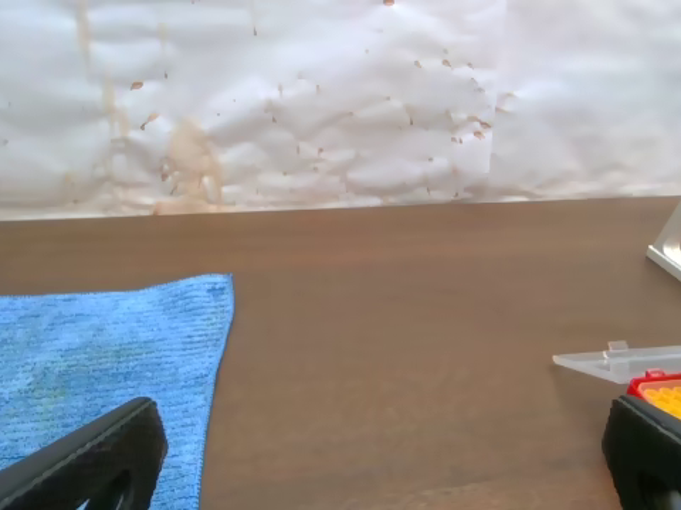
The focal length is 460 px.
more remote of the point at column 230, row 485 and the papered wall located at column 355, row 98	the papered wall located at column 355, row 98
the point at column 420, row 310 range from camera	41.6 cm
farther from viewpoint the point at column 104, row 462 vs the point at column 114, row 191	the point at column 114, row 191
